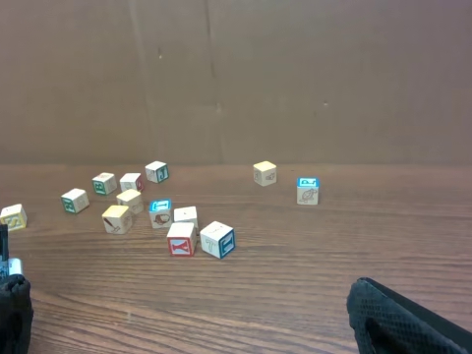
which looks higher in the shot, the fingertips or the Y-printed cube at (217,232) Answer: The Y-printed cube at (217,232) is higher in the shot.
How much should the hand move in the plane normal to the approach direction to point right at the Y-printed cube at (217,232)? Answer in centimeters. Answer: The gripper should go 2.4 cm right and 15.2 cm down.
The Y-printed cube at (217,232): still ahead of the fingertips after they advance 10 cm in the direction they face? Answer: yes
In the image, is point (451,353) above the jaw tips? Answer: No.
